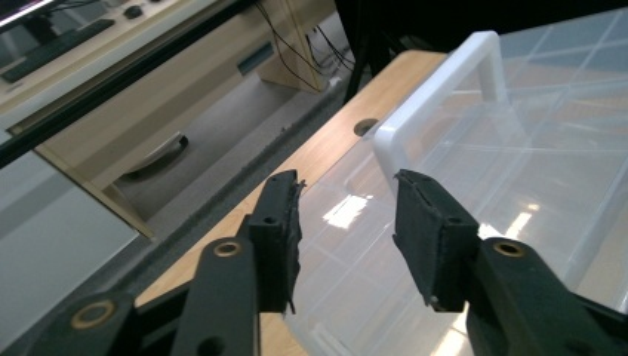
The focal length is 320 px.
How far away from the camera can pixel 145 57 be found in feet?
2.981

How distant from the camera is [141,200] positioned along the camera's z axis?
166.7 cm

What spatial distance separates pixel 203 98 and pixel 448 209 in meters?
1.463

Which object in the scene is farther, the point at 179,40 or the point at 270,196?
the point at 179,40

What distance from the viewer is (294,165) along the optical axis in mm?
562

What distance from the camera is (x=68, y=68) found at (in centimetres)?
104.6

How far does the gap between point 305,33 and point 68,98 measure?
1.076 meters

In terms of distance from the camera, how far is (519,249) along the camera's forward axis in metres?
0.068

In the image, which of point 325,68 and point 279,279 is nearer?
point 279,279

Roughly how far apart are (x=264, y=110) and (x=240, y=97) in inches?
11.76

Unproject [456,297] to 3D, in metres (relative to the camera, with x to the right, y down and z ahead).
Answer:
(0.034, 0.029, 0.077)

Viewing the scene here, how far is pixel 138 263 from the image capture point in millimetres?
1374

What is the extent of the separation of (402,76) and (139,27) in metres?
0.996

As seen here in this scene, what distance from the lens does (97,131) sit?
3.858 ft

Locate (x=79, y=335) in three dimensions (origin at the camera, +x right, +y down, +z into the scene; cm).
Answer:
(-3.6, 2.4, 4.8)

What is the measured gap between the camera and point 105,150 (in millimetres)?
1215

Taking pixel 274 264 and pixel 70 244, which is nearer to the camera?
pixel 274 264
